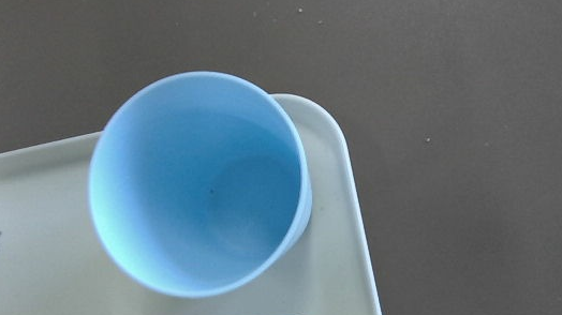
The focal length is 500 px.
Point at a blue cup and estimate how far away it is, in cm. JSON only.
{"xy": [200, 186], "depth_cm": 24.4}
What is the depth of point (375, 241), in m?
0.24
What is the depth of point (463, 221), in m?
0.24
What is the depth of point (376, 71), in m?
0.26
